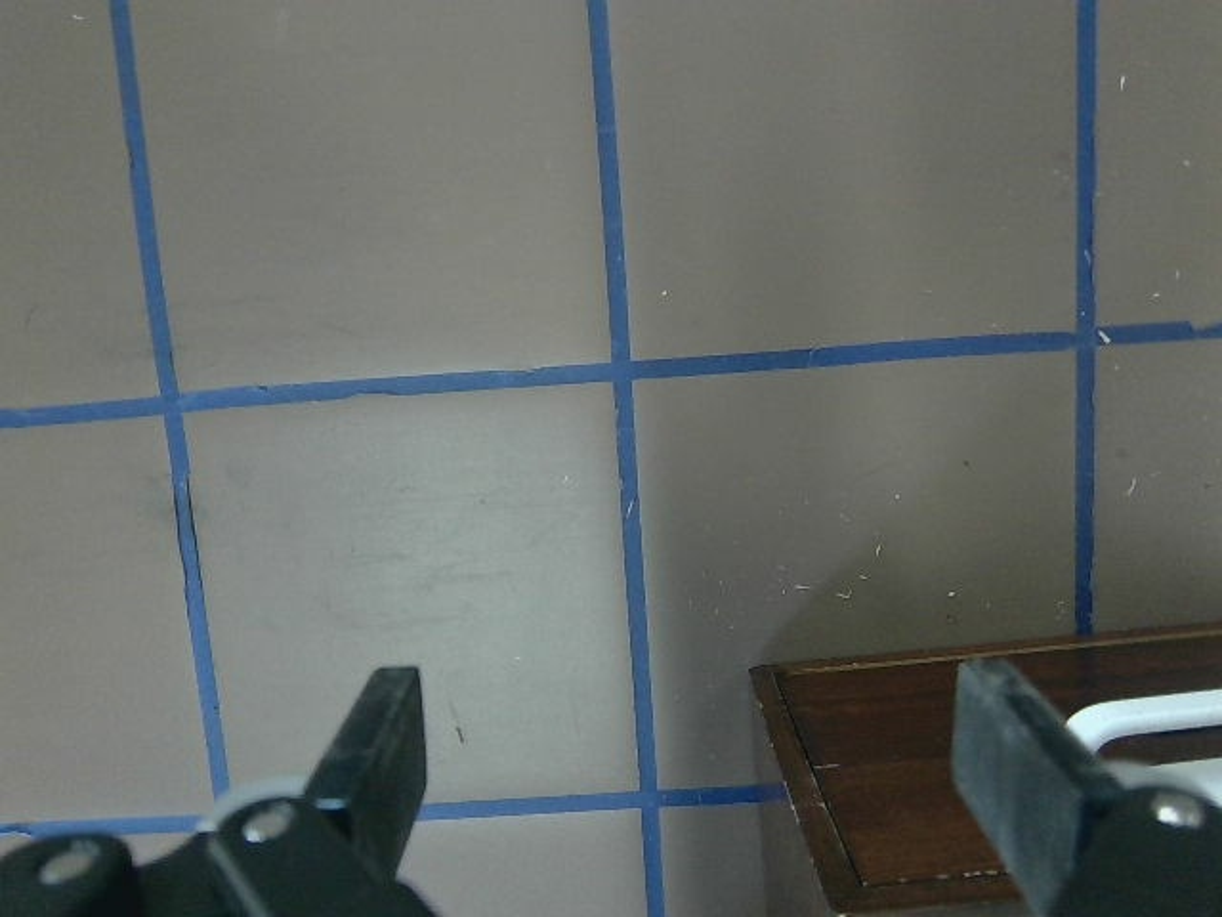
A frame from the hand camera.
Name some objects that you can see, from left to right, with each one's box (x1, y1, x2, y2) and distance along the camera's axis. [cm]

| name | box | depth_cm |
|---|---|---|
| brown wooden box | [752, 625, 1222, 913] | 37.7 |
| white plastic handle | [1067, 690, 1222, 753] | 30.9 |

